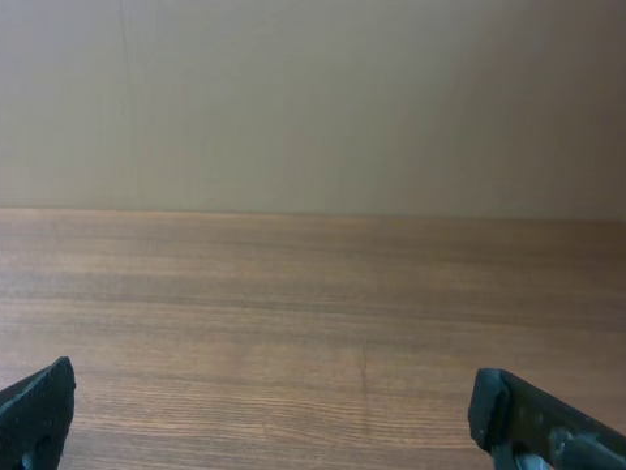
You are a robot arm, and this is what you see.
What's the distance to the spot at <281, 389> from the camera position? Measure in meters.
About 0.331 m
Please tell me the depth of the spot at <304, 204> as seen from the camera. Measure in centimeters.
About 63.4 cm
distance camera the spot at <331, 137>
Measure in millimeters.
About 590 mm
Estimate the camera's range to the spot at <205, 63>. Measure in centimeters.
About 53.9 cm
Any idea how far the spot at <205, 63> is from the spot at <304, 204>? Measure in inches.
About 9.4 in
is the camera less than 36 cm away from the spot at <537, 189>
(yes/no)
No
